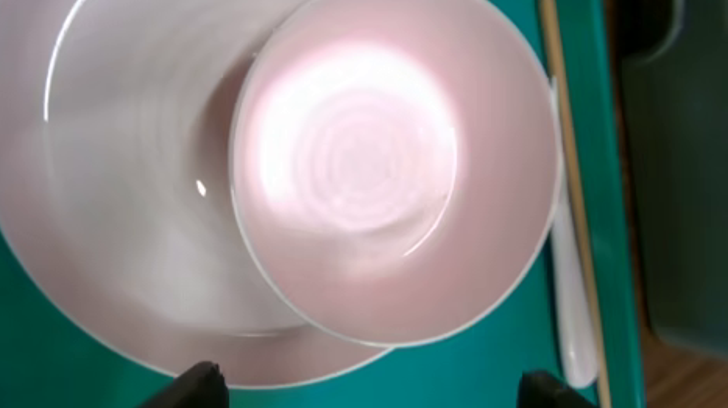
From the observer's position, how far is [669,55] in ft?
0.779

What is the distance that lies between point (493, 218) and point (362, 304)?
0.209 ft

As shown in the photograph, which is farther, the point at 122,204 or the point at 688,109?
the point at 688,109

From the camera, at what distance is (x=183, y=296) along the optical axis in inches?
7.25

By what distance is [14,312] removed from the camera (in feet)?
0.562

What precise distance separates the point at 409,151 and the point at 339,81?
0.041 meters

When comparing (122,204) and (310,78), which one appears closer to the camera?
(122,204)

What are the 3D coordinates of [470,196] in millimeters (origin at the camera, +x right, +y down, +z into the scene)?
(46, -3, 219)

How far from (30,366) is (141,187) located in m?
0.072

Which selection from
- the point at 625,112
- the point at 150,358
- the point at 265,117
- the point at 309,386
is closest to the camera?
the point at 150,358

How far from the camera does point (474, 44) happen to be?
206mm

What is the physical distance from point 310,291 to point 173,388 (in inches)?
4.15

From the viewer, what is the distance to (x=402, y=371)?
22.7cm

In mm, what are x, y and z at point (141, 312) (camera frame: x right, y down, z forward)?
(-77, 37, 176)

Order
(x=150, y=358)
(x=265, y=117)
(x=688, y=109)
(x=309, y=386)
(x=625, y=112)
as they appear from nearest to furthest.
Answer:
(x=150, y=358) < (x=265, y=117) < (x=309, y=386) < (x=688, y=109) < (x=625, y=112)

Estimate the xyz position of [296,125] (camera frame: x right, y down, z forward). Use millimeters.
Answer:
(-26, -30, 196)

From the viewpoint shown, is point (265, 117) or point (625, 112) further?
point (625, 112)

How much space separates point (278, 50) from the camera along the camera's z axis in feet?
0.605

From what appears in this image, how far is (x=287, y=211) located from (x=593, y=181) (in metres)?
0.154

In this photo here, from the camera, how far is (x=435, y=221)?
0.218 meters

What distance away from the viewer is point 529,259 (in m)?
0.185

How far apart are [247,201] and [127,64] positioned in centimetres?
6.1

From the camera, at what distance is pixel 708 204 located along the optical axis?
0.240m
